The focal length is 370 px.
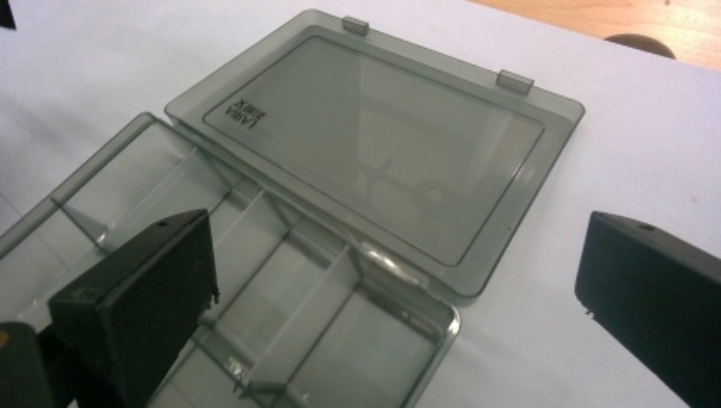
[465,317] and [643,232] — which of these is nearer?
[643,232]

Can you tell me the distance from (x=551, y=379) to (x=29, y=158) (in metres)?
0.35

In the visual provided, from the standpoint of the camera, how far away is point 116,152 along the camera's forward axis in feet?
0.65

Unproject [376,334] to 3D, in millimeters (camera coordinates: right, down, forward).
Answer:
(8, 60, 170)

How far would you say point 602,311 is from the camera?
0.08 metres

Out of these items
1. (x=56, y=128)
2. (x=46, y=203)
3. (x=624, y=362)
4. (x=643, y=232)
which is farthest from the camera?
(x=56, y=128)

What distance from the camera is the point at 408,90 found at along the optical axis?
9.33 inches

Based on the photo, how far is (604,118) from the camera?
0.679 feet

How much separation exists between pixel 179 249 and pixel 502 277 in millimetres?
148

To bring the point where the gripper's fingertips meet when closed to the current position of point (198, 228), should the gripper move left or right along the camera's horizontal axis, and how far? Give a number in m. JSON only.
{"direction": "left", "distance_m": 0.044}

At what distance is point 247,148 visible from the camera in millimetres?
230

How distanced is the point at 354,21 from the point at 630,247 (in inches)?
9.30

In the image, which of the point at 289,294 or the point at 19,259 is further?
the point at 19,259

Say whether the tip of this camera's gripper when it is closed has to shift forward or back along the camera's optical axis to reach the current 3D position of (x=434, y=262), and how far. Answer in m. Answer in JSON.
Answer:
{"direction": "forward", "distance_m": 0.070}

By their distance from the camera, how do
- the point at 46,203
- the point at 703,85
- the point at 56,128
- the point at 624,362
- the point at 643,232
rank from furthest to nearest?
the point at 56,128
the point at 703,85
the point at 46,203
the point at 624,362
the point at 643,232

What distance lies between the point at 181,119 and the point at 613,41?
300mm

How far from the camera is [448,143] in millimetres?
215

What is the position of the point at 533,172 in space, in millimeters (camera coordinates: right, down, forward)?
(93, -17, 198)

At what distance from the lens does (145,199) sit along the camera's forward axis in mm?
173

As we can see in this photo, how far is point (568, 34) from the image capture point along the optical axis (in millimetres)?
239

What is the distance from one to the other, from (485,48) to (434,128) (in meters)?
0.07

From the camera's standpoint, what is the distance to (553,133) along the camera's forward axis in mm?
207

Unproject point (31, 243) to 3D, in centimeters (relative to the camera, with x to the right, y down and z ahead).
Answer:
(-20.2, 2.5, 22.5)

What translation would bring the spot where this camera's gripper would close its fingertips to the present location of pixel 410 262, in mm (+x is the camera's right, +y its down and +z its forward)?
(16, 23, 72)

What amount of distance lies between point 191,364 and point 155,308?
0.430 feet

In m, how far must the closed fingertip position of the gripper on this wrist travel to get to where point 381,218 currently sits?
0.09

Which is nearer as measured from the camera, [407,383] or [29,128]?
[407,383]
